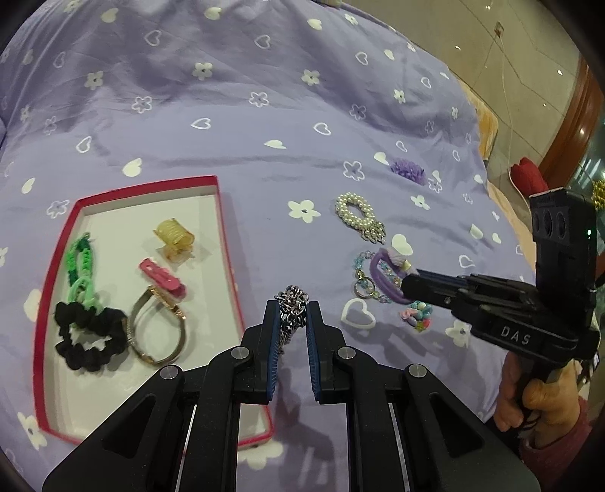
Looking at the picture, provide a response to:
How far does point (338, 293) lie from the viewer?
0.235 m

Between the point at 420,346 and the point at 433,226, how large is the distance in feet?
0.748

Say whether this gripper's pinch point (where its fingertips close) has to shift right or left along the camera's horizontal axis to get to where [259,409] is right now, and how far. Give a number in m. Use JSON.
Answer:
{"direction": "left", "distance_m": 0.024}

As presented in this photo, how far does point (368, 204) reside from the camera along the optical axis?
1.118 feet

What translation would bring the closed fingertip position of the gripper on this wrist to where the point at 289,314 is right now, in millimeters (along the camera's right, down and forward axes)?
(-1, 1, -4)

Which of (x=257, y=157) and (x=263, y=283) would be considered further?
(x=257, y=157)

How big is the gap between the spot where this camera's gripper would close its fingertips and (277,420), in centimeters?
9.3

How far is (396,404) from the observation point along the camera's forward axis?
63mm

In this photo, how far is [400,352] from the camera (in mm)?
194

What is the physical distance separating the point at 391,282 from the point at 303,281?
9.7 cm

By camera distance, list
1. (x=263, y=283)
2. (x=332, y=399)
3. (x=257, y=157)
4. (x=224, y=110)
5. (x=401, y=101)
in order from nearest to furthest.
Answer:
(x=332, y=399)
(x=263, y=283)
(x=257, y=157)
(x=224, y=110)
(x=401, y=101)

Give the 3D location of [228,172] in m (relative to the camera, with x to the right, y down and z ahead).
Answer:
(-0.092, -0.111, 0.319)

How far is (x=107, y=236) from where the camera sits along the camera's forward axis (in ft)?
0.718

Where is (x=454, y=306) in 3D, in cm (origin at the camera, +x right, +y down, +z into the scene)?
(11.1, 3.9, 12.8)

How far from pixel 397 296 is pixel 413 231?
210mm

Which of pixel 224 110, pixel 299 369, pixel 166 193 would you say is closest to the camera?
pixel 299 369

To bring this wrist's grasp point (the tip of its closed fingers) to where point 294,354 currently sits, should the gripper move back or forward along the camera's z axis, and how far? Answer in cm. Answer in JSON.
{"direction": "forward", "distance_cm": 5.2}

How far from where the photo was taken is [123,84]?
0.922ft

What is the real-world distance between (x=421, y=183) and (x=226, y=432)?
49.6 centimetres

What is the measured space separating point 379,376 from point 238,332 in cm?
14.4

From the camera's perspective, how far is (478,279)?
154mm

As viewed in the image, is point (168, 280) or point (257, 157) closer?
point (168, 280)

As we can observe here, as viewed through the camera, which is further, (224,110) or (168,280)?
(224,110)

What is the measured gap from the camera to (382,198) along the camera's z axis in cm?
35.9

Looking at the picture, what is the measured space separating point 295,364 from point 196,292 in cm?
11.0

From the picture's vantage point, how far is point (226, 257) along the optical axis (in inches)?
9.07

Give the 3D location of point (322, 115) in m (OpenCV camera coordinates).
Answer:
(0.068, -0.299, 0.461)
